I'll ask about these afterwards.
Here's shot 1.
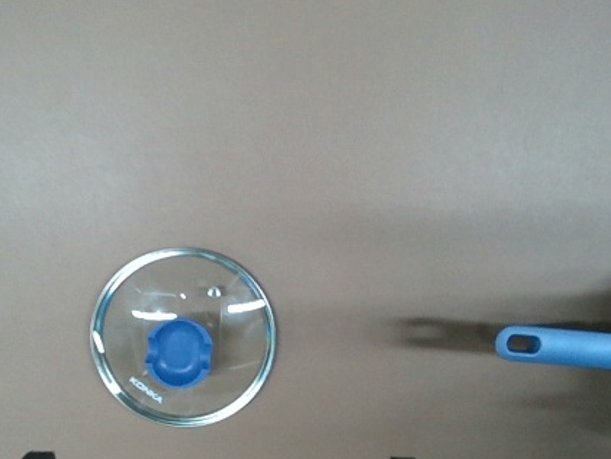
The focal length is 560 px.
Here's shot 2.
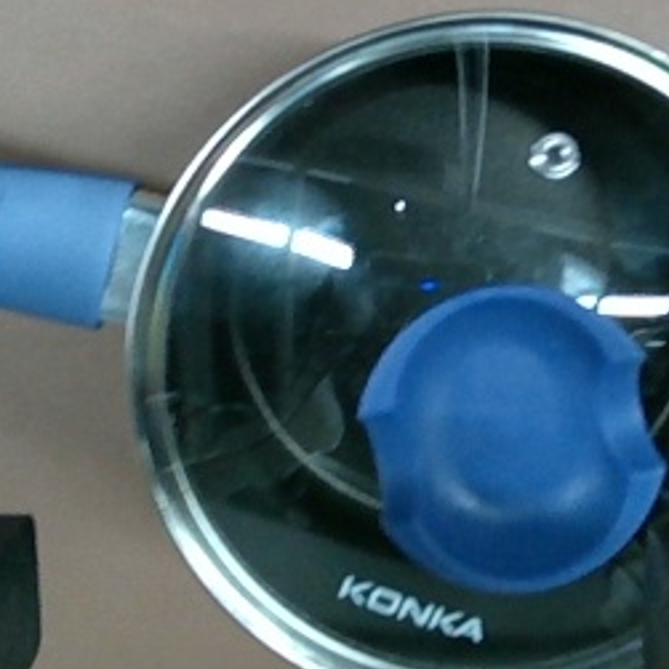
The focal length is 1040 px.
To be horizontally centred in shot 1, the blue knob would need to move right.
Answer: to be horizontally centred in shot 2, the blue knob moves left.
